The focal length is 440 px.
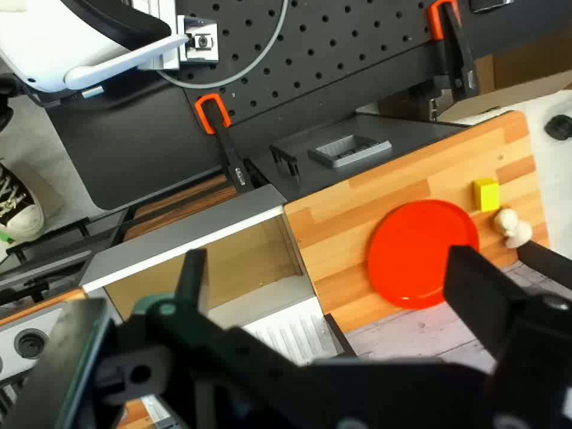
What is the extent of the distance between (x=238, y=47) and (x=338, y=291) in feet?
1.354

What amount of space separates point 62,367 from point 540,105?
1525 millimetres

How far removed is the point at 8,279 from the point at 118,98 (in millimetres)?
657

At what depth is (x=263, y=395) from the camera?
0.260ft

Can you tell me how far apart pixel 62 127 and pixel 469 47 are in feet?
1.466

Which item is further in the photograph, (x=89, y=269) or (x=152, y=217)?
(x=152, y=217)

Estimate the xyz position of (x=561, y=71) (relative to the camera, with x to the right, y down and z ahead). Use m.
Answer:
(0.583, -0.304, 0.977)

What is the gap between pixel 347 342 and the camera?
2.102 ft

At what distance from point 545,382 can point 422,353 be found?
1.932ft

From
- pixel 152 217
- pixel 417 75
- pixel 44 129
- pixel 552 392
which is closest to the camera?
pixel 552 392

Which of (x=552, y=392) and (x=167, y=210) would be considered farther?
(x=167, y=210)

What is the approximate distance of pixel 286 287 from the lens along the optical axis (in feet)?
2.516

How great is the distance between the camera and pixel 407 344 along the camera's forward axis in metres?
0.660

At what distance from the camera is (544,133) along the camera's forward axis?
1.359 meters

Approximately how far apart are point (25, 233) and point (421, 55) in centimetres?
79.4

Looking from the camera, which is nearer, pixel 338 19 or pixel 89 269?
pixel 338 19

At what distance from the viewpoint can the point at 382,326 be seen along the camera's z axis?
2.340 feet

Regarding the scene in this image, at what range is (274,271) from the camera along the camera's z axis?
791 millimetres

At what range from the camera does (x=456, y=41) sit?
0.488 meters

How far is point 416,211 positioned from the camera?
69.2cm

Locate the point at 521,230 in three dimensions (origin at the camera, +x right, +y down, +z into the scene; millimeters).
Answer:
(371, 25, 723)

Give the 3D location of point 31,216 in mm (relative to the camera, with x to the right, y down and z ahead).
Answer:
(-513, 4, 850)

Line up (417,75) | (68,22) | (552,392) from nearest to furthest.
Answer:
(552,392), (68,22), (417,75)
